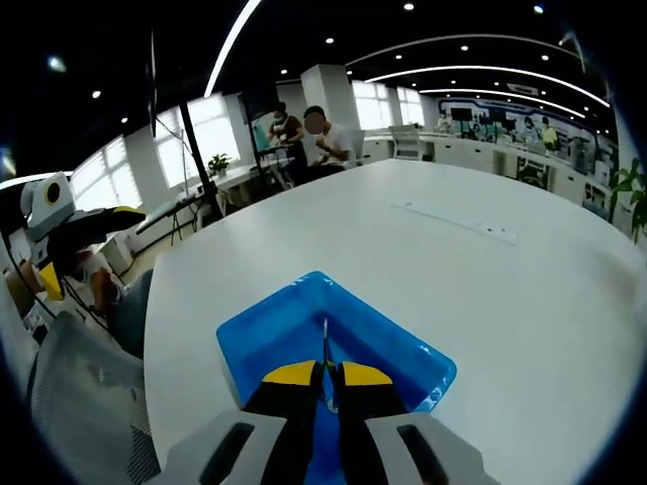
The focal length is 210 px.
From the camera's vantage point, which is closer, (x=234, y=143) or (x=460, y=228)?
(x=460, y=228)

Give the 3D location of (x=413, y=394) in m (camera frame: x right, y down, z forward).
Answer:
(0.071, 0.111, 0.136)

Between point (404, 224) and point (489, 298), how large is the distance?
222mm

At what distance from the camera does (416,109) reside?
493.4 centimetres

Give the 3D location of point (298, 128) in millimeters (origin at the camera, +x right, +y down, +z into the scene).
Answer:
(-327, -1510, 2179)

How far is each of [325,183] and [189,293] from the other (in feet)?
1.982

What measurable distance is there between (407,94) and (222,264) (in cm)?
688.8

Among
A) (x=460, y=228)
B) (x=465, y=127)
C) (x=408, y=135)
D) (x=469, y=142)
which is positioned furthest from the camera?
(x=465, y=127)

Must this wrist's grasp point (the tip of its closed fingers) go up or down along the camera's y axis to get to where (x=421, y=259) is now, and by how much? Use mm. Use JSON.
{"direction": "up", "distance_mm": 59}

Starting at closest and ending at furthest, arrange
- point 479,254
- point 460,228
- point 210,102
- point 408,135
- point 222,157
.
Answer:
point 479,254 → point 460,228 → point 408,135 → point 222,157 → point 210,102

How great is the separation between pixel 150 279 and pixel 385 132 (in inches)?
218.28

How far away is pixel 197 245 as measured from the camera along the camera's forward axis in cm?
51.1

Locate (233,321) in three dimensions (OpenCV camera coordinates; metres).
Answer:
(-0.087, 0.060, 0.179)

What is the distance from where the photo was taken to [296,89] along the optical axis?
139.10 inches

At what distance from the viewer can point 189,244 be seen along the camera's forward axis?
1.748 feet

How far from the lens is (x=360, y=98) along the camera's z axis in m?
4.007

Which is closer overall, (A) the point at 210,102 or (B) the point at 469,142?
(B) the point at 469,142

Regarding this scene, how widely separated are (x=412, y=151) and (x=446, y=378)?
9.291 feet

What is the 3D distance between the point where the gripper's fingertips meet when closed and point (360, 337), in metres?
0.072

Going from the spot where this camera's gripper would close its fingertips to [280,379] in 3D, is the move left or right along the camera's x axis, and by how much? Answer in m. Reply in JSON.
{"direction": "left", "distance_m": 0.023}

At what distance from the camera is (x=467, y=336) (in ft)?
0.560

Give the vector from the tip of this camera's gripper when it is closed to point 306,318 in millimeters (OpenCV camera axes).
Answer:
(-26, 6, 103)

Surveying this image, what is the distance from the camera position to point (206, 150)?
3.219 meters

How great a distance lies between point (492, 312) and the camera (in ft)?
0.598

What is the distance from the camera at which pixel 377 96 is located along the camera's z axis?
13.746ft

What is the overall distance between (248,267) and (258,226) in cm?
18.2

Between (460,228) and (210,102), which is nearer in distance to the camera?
(460,228)
